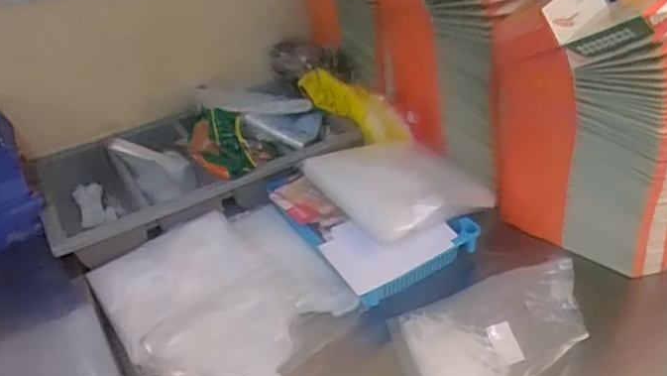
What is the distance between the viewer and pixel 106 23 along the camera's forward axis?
97.9 cm

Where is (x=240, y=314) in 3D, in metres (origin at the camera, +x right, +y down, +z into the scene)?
(-0.109, 0.151, 0.732)

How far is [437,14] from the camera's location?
33.83 inches

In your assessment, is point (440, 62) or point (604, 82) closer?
point (604, 82)

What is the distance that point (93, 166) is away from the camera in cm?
107.6

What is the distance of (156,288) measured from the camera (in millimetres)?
831

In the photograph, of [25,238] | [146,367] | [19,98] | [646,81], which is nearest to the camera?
[646,81]

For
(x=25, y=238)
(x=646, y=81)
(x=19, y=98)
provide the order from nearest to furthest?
(x=646, y=81)
(x=25, y=238)
(x=19, y=98)

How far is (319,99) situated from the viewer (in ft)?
3.53

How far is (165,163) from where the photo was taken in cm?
106.1

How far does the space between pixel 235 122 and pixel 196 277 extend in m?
0.26

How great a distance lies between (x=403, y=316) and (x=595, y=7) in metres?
0.45

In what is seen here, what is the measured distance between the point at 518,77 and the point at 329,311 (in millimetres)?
385

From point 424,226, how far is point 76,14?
0.61m

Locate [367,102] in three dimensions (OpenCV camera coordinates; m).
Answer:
(0.056, -0.138, 0.987)

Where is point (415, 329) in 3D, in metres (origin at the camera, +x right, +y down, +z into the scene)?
(0.106, 0.182, 0.765)

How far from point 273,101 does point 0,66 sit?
1.374 ft

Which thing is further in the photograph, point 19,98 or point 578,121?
point 19,98

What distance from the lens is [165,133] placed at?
1.09m

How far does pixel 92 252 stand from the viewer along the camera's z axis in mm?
916

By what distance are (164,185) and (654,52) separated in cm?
76.8

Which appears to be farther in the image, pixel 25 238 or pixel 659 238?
pixel 25 238

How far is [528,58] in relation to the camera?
0.72 metres
